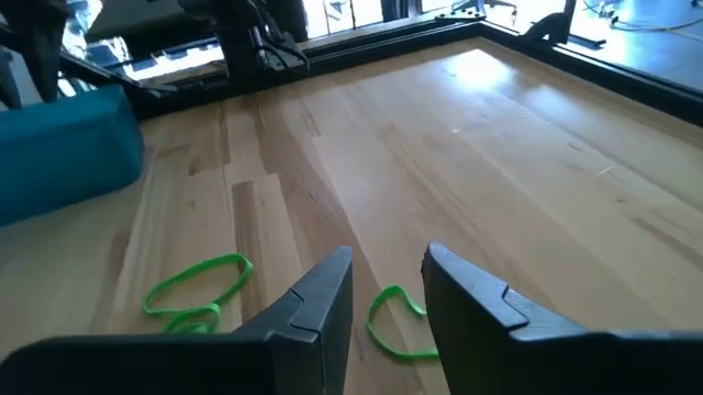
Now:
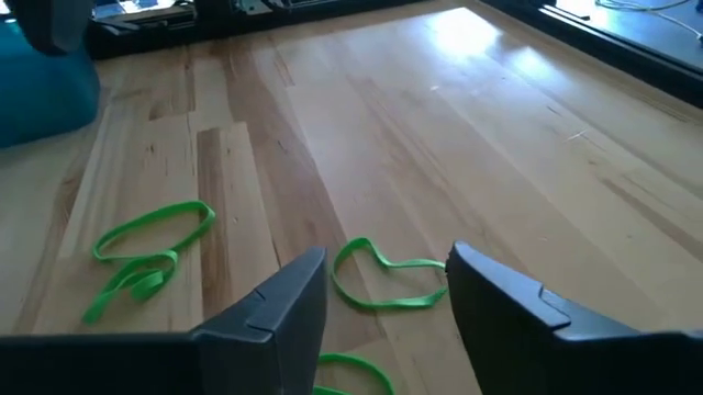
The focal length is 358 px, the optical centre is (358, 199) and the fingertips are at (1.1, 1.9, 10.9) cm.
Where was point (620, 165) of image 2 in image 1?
[649, 201]
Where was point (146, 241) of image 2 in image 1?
[191, 295]
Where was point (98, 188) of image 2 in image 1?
[145, 243]
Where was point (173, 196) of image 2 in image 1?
[213, 250]
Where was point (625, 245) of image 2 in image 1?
[662, 286]
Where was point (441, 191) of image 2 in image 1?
[469, 236]
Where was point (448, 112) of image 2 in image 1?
[471, 154]
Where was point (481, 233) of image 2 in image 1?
[513, 276]
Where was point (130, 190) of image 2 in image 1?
[173, 245]
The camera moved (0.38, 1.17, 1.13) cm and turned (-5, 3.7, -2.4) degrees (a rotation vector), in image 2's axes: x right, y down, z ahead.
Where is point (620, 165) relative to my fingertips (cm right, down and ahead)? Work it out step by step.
Match in image 1: (649, 201)
Lens distortion: small
With the camera's turn undone = (649, 201) rotated by (5, -3.7, 2.4) degrees = (613, 182)
Shift in y = 182 - 165 = 17 px
Pixels from centre = 182 - 199 = -17 px
Depth = (focal length * move down - pixels from centre * move ahead) / shift = (358 * 1.17 - (-17) * 1.13) / 17 = (418.86 - (-19.21)) / 17 = 438.07 / 17 = 25.8 cm
Right of the camera = (x - centre x) * depth / focal length = (620 - 358) * 25.8 / 358 = 18.9 cm
Down from the camera = (y - centre y) * depth / focal length = (165 - 199) * 25.8 / 358 = -2.5 cm
From the fingertips = (right, down, depth) - fingertips = (18.9, -2.5, 25.8) - (1.1, 1.9, 10.9) = (17.8, -4.4, 14.9) cm
Is that point where the fingertips would close? no
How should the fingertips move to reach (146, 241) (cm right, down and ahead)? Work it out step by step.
Match in image 1: (191, 295)
Lens distortion: small
With the camera's turn undone = (191, 295) rotated by (5, -3.7, 2.4) degrees = (162, 257)
Shift in x = 162 - 146 = 16 px
Pixels from centre = 162 - 358 = -196 px
Depth = (focal length * move right - pixels from centre * move ahead) / shift = (358 * 0.38 - (-196) * 1.13) / 16 = (136.04 - (-221.48)) / 16 = 357.52 / 16 = 22.3 cm
Right of the camera ~ -13.4 cm
Down from the camera ~ 2.7 cm
From the fingertips = (right, down, depth) - fingertips = (-13.4, 2.7, 22.3) - (1.1, 1.9, 10.9) = (-14.5, 0.8, 11.4) cm
Is that point where the fingertips would close? no
